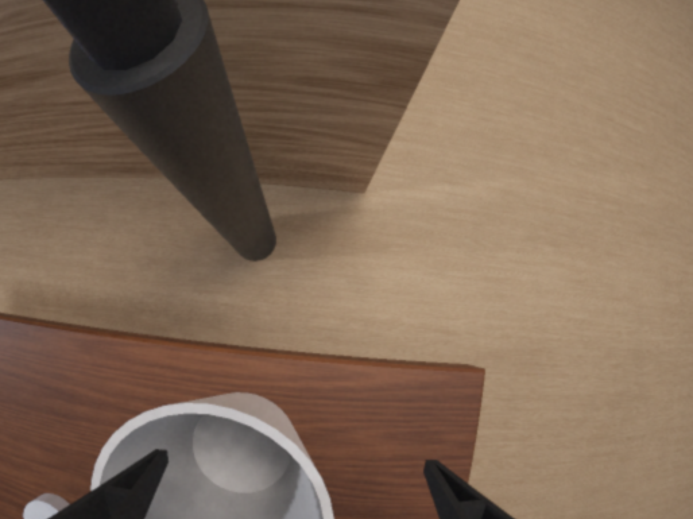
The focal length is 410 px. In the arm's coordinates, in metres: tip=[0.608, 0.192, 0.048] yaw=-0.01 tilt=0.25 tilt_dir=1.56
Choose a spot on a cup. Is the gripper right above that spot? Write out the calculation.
Cup: at (224, 506)
Spot straight below the gripper: (296, 456)
Error right in the image: about -0.035 m
Error up in the image: about -0.048 m
Image right, in the arm's axes = (cos(yaw), sin(yaw)) = (cos(-0.01), sin(-0.01)) = (1.000, -0.010)
Image up, in the arm's axes = (-sin(yaw), cos(yaw)) = (0.010, 1.000)
Move = error right * image right + error up * image up = -0.035 * (1.000, -0.010) + (-0.048) * (0.010, 1.000) = (-0.035, -0.048) m
New position = tip + move = (0.608, 0.192) + (-0.035, -0.048) = (0.573, 0.144) m
Length of the move = sqrt((-0.035)^2 + (-0.048)^2) = 0.059 m
Lined up (within 0.02 m)? 0.059 >= 0.02, so no
